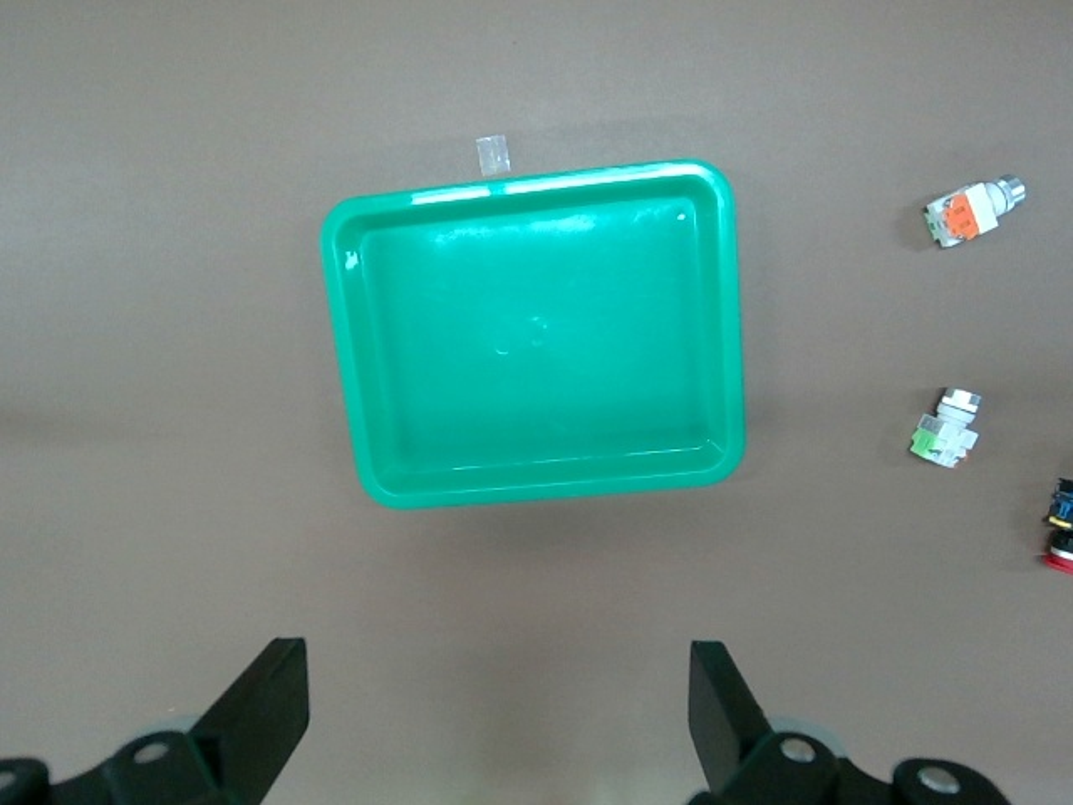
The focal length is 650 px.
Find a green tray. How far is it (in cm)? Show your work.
Location: (539, 327)
Edges: (340, 357), (738, 317)
Span in the image = √((738 − 340)² + (357 − 317)²) = 400 px
True span ≈ 32.6 cm
Distance = focal length × true span / span in the image = 650 × 32.6 / 400 = 53.0 cm
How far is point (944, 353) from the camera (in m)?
0.542
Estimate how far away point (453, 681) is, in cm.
63.2
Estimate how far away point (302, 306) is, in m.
0.562
